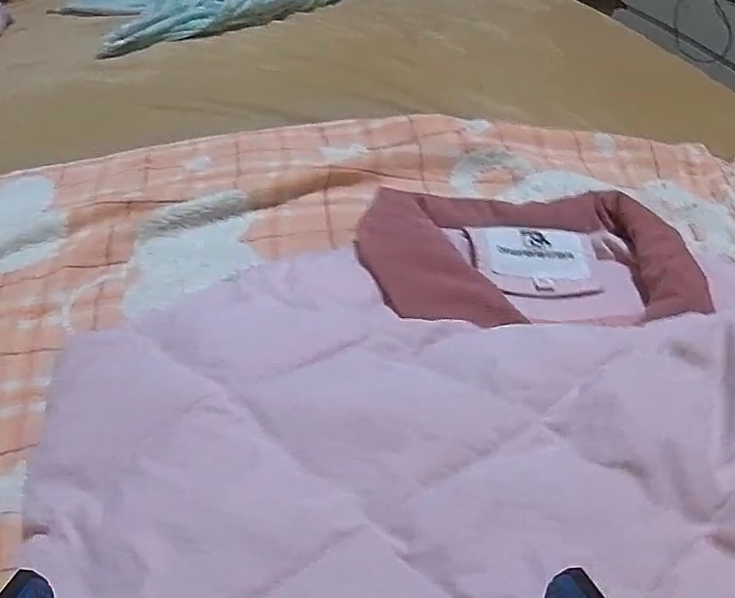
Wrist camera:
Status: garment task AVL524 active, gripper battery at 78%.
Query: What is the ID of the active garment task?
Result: The active garment task's ID is AVL524.
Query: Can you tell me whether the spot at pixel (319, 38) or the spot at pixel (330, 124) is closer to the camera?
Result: The spot at pixel (330, 124) is closer to the camera.
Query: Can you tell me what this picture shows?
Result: A quilted pink garment with a darker rose collar lies on an orange and white patterned blanket, with a tan surface and some pale aqua fabric behind it, and two dark gripper tips show at the bottom edge.
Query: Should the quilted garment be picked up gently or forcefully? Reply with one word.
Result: Gently
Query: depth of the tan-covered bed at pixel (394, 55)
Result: Roughly 30.3 inches.
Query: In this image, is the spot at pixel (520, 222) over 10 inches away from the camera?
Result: yes
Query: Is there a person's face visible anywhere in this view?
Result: No, there is no face visible in this view.
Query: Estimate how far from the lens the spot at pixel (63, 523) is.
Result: Roughly 7.0 inches from the viewpoint.
